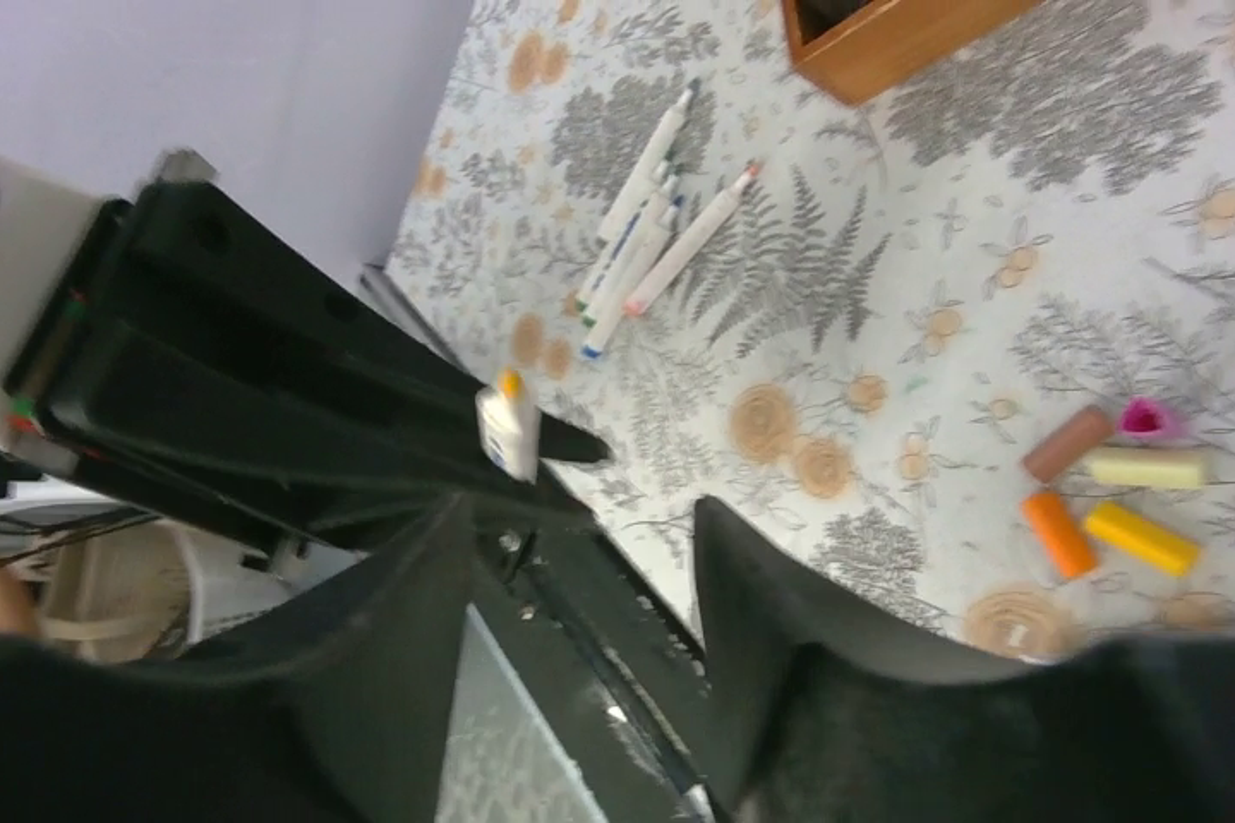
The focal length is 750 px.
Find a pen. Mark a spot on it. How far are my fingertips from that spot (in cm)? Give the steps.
Where the fingertips would meet: pixel (582, 507), depth ≈ 14.9 cm
Pen: pixel (722, 204), depth ≈ 39.0 cm
Forward = object depth − fingertip depth = 39.0 − 14.9 = 24.1 cm
Right of the fingertips ≈ 7.2 cm
Down from the fingertips ≈ -13.1 cm
Total distance = √(forward² + right² + down²) = √(24.1² + 7.2² + (-13.1)²) = 28.4 cm
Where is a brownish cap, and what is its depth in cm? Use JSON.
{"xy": [1086, 429], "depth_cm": 25.8}
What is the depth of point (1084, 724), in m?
0.037
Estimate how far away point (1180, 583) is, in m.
0.239
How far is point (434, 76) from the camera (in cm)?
70.2
